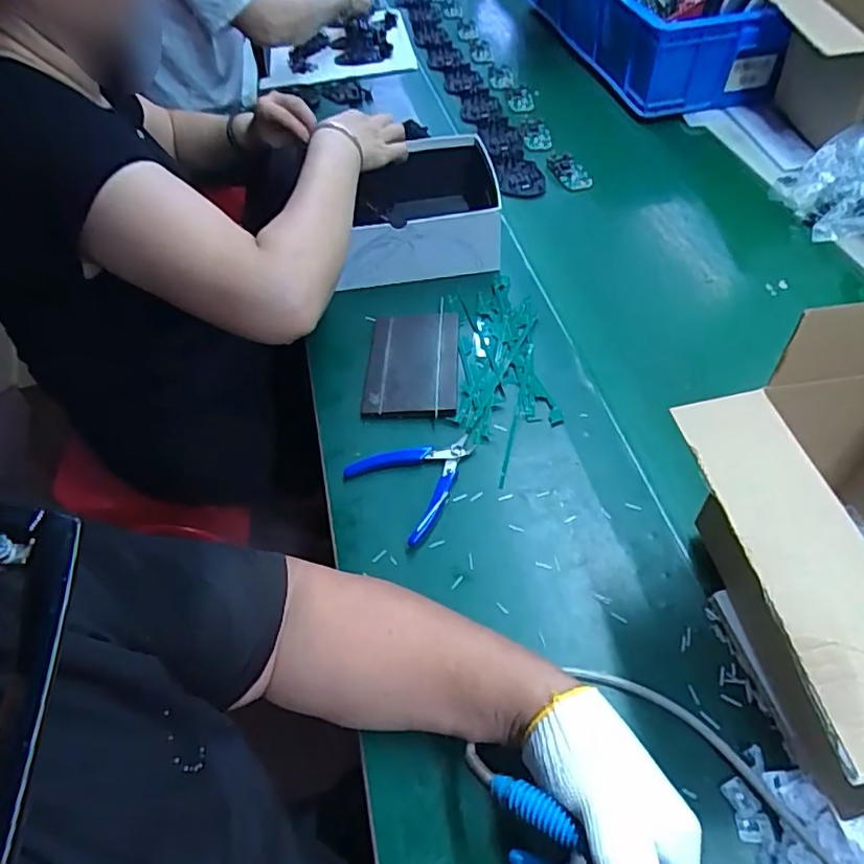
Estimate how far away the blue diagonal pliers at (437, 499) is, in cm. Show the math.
Edges: (343, 478), (473, 450)
True size across the line of sight ≈ 12.7 cm
Size in pixels = sqrt((473 - 343)^2 + (478 - 450)^2) = 133 px
Focal length ≈ 600 px
Distance from the camera = focal length * true size / size in pixels = 600 * 12.7 / 133 = 57.3 cm
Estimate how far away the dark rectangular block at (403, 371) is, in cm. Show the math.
Edges: (409, 314), (409, 416)
True size across the line of sight ≈ 11.2 cm
Size in pixels = 416 - 314 = 102 px
Distance from the camera = focal length * true size / size in pixels = 600 * 11.2 / 102 = 65.9 cm
